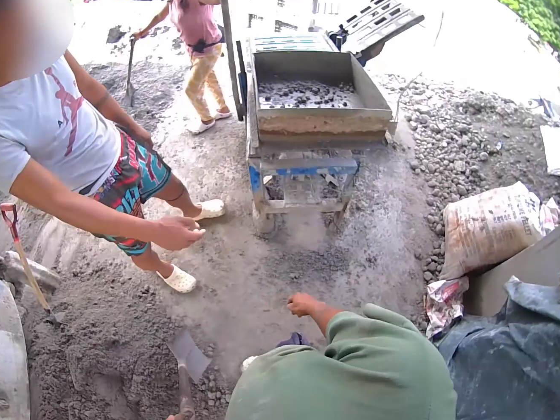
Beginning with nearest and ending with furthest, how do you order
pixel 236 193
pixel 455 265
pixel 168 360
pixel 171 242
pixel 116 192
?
pixel 171 242 < pixel 116 192 < pixel 168 360 < pixel 455 265 < pixel 236 193

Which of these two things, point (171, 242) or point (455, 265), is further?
point (455, 265)

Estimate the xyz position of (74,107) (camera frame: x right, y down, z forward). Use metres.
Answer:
(-0.541, -0.301, 0.506)

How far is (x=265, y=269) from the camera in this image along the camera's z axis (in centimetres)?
147.1

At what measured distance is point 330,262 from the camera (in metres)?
1.500

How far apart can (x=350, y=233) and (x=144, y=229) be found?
1265mm

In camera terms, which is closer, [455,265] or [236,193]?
[455,265]

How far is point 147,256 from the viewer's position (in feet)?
3.475

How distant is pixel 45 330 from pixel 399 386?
1641mm

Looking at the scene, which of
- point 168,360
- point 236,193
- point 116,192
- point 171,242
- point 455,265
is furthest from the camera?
point 236,193

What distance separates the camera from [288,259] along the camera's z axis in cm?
150.4

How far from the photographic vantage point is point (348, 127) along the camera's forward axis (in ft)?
2.695

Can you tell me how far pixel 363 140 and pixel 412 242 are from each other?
0.981 m

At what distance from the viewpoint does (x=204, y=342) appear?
4.091 feet

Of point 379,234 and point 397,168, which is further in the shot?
point 397,168

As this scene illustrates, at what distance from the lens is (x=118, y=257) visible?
4.943 ft

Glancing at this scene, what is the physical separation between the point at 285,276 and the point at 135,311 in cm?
89.7

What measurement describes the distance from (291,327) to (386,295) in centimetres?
59.6

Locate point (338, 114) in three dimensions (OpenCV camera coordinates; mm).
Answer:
(189, -300, 769)

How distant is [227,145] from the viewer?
1941 millimetres

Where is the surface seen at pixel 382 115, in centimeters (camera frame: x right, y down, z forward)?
(34.6, -31.3, 78.1)

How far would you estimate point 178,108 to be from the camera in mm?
2276

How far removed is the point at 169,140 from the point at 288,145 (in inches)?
61.37
